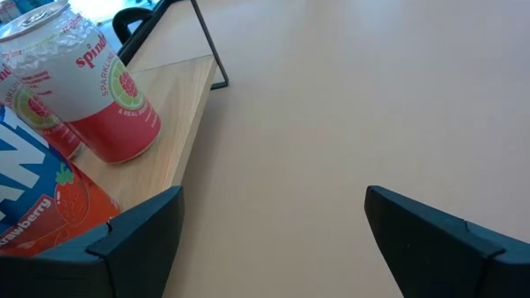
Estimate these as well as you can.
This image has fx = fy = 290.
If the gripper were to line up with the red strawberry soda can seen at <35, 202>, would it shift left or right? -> left
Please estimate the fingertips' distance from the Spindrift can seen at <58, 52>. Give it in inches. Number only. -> 6.9
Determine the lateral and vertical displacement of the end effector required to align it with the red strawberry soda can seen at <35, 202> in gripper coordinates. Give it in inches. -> 4.8 to the left; 0.9 down
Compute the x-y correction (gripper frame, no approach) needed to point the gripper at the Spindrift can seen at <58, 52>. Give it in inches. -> 5.3 to the left; 2.0 up
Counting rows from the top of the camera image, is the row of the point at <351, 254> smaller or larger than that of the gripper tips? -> larger
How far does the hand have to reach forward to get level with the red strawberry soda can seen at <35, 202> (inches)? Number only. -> 1.3
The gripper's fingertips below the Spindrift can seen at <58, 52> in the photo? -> yes
